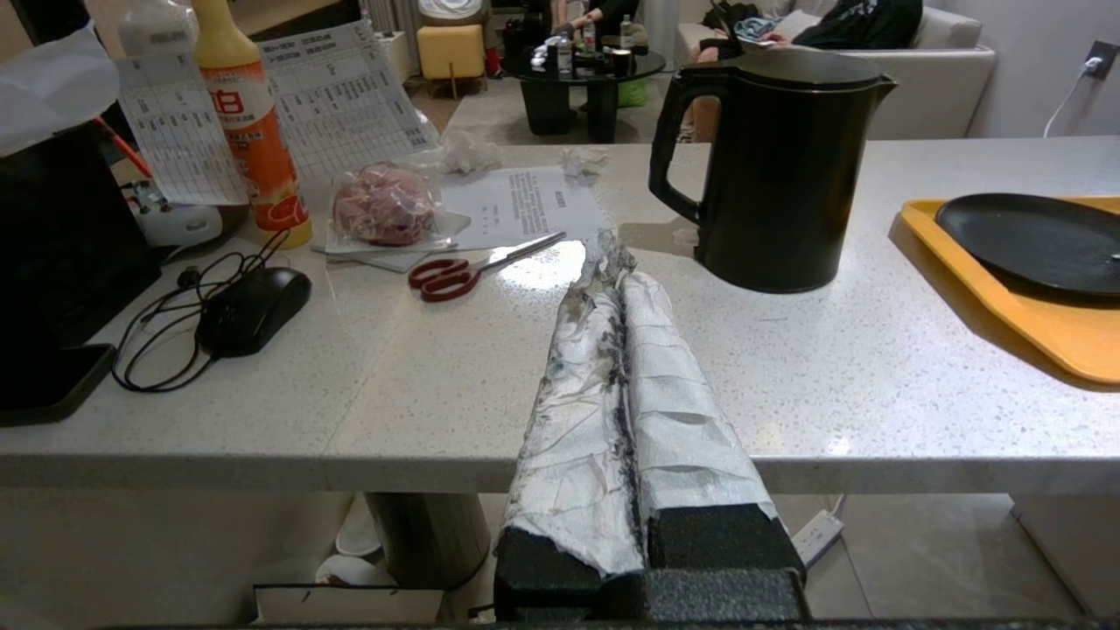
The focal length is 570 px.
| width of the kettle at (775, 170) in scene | 18.0 centimetres. |
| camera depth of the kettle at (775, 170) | 47.5 centimetres. |
